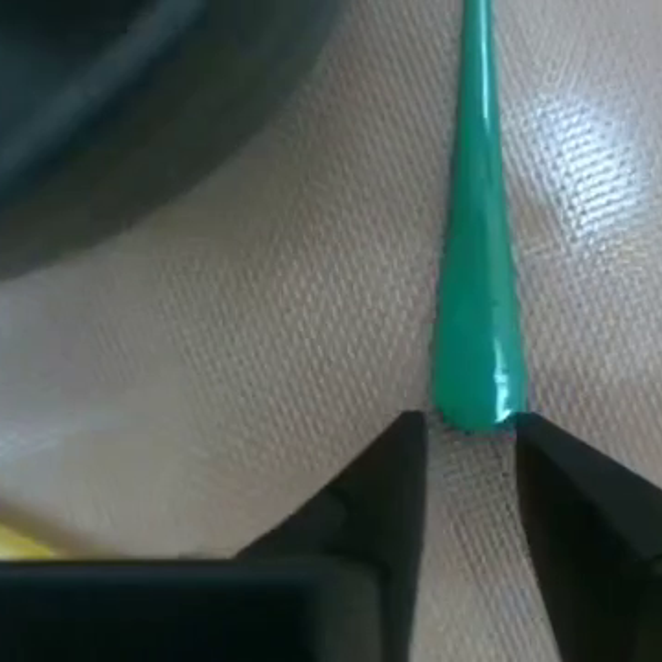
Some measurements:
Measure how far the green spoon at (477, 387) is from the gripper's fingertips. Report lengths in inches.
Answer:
0.4
